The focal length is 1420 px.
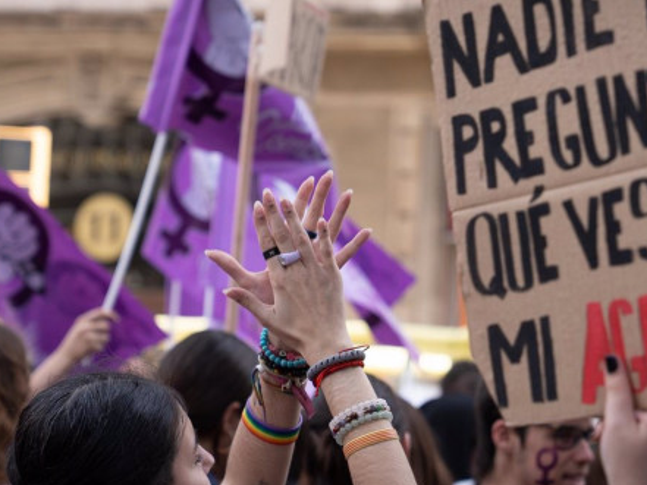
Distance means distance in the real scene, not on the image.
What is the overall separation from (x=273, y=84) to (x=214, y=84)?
581 millimetres

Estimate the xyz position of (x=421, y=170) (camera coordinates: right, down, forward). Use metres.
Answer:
(0.86, -0.63, 12.42)

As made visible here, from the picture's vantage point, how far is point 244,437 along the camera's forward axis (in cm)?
246

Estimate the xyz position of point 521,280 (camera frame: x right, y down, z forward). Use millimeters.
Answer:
(290, 56, 2088)

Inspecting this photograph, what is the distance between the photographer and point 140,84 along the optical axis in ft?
43.0

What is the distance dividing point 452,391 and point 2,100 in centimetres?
871

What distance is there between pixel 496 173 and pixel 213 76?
2748mm

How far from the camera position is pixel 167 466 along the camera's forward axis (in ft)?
6.72

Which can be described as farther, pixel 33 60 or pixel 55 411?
pixel 33 60

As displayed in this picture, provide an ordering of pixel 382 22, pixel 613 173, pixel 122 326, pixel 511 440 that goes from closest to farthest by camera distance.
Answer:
pixel 613 173 → pixel 511 440 → pixel 122 326 → pixel 382 22

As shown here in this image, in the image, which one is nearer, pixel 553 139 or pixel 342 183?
pixel 553 139

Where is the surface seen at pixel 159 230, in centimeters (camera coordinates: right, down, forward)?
(-64, -5, 553)

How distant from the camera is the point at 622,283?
1953 mm

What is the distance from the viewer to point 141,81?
43.0ft

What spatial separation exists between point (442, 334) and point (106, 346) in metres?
3.88

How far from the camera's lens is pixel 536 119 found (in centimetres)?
213

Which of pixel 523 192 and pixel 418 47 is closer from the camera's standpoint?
pixel 523 192

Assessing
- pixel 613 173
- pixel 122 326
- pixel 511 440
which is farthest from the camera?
pixel 122 326

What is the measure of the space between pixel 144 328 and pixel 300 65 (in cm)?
105

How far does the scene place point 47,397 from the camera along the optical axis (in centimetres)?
210

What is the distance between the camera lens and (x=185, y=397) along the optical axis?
122 inches

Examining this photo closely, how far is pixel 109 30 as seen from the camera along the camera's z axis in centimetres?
1273

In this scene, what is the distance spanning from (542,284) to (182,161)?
3622 millimetres
